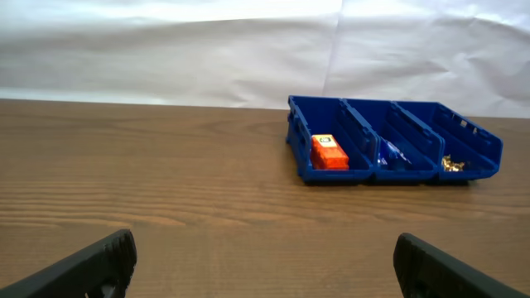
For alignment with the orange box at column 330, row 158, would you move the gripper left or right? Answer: right
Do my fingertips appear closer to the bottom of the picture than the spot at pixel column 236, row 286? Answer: no
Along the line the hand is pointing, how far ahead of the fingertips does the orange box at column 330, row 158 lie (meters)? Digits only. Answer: 0.275
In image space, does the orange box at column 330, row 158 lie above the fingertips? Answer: yes
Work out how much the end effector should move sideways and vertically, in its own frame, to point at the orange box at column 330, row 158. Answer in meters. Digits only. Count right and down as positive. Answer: [0.084, 0.110]
